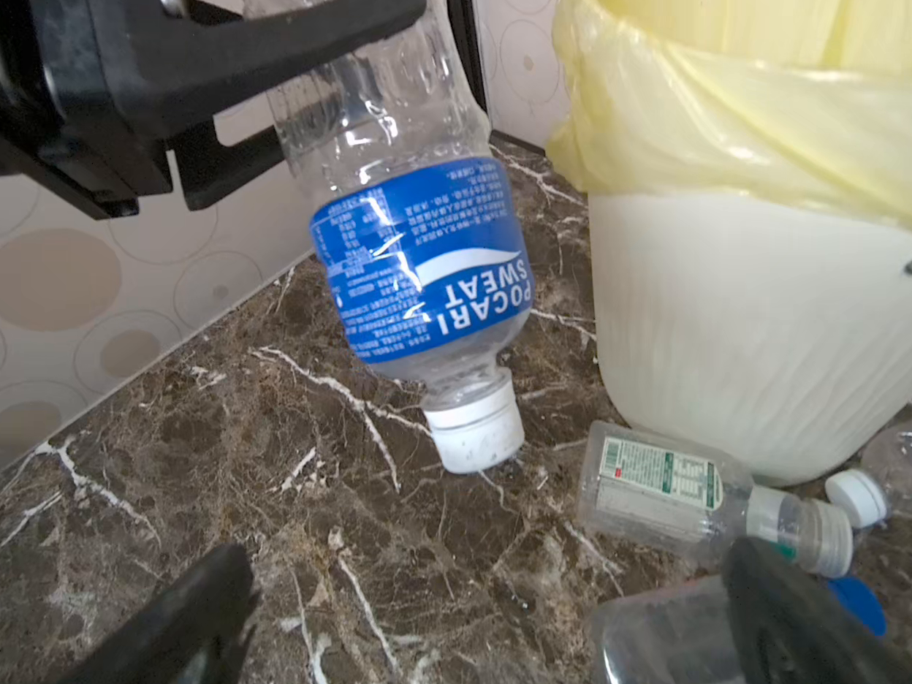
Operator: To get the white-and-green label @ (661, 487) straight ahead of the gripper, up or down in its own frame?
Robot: down
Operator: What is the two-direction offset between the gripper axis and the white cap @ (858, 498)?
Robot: right by 245 millimetres; down by 172 millimetres
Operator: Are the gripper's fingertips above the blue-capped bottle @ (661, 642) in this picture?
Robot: yes
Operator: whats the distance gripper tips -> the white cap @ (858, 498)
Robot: approx. 341 millimetres
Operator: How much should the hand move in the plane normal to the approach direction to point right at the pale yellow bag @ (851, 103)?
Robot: right by 115 millimetres; up by 67 millimetres
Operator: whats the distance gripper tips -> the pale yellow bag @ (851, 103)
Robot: approx. 164 millimetres
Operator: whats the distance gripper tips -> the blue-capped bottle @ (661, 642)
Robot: approx. 233 millimetres
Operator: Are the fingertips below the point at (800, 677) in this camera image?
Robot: no
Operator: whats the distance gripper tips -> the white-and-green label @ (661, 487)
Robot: approx. 253 millimetres
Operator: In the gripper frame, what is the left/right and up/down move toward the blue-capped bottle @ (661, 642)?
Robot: right by 95 millimetres; down by 191 millimetres
